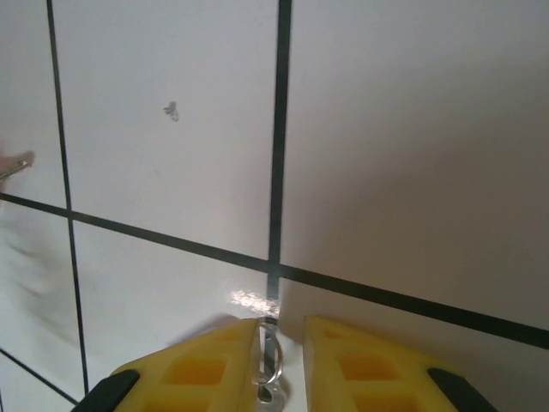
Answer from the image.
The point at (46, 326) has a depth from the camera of 17.2 cm.
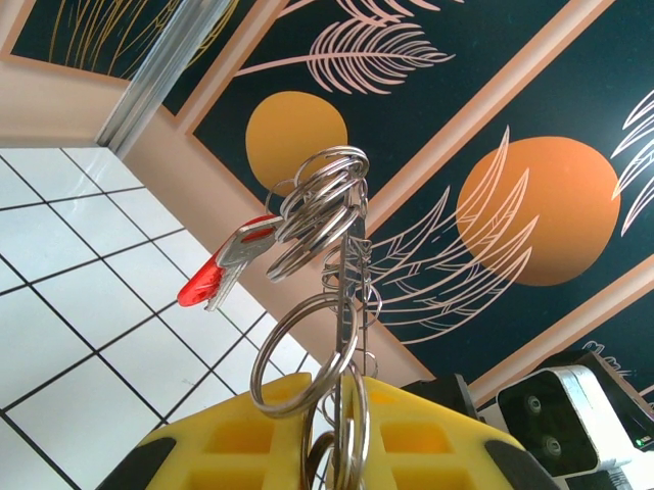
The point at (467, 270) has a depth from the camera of 65.7 cm.
